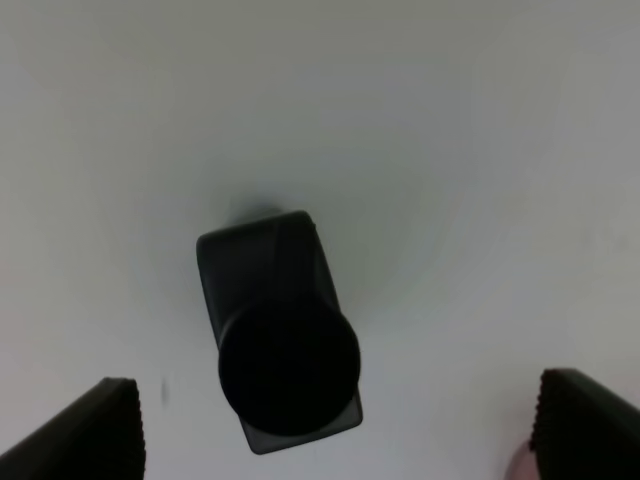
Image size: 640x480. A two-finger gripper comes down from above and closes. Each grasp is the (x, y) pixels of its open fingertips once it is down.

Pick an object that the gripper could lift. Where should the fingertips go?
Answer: [[174, 339], [371, 285]]

